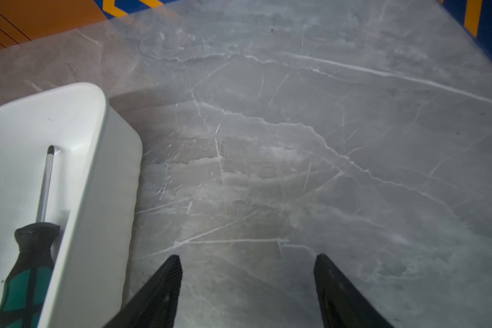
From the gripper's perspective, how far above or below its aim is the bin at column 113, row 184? Go 0.4 centimetres up.
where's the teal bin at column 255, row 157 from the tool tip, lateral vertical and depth I don't see the teal bin anywhere in the frame.
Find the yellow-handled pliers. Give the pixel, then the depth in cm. I don't see any yellow-handled pliers in this image.
